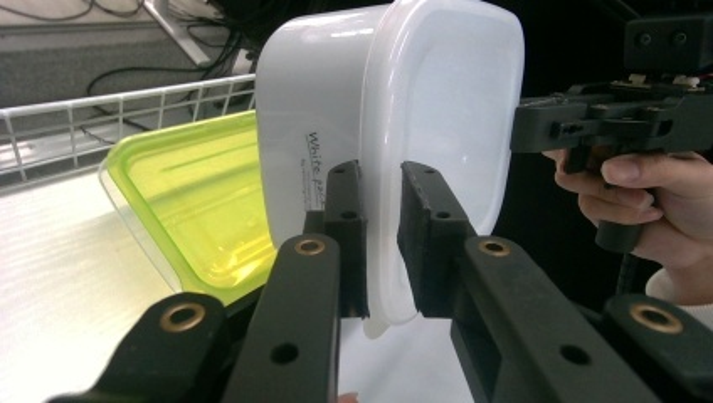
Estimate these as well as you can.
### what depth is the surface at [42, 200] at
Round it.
21 cm

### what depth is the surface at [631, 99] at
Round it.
22 cm

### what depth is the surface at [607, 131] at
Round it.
19 cm

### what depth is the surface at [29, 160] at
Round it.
21 cm

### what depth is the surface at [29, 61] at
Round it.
118 cm

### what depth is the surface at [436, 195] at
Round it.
9 cm

